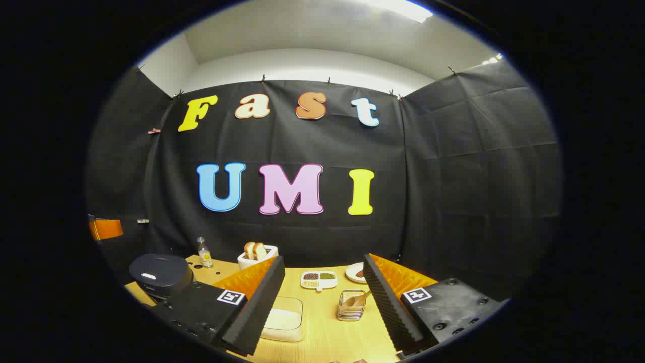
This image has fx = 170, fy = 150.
- Let me check the distance from the point at column 427, row 258 to the point at column 369, row 138. Answer in mm. Digits only.
= 1018
- Taking depth into account, what's the distance between the point at column 390, row 85 and the point at column 330, row 155, in mm? Digits only.
= 1279
- Estimate the real-world distance between the point at column 226, row 261 and the point at column 309, row 123. Answer in mm. Digits only.
= 1116
- does the point at column 330, row 155 sit further than 2000 mm away from the lens
= no
- Does the point at column 427, row 258 appear deeper in the image than the point at column 390, row 85?
= no
